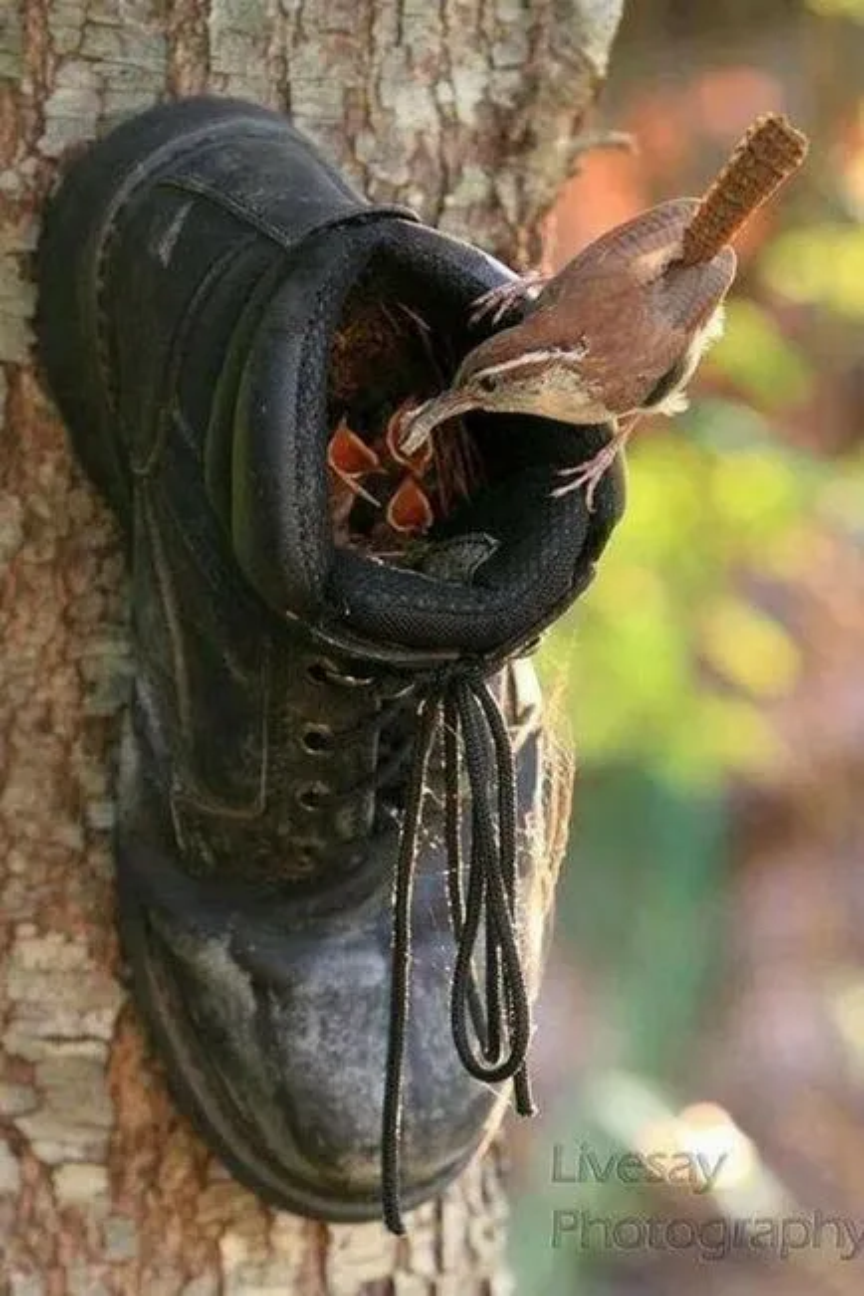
Determine the physical width of the adult wren located at (x=620, y=313). Give it in inches. -> 1.8
Quick check: width of the black work boot located at (x=309, y=657)? Give it in inches. -> 4.7
What's the real length of the adult wren located at (x=620, y=313), longest dimension? Give it in inches. -> 4.9
depth of the black work boot located at (x=309, y=657)
Give it in inches. -> 36.5
Length of the black work boot located at (x=309, y=657) (longest side)? Give it in inches. -> 11.5
How far off is the adult wren located at (x=620, y=313) from the black work boot located at (x=309, y=657)? Give it in inches. -> 4.6
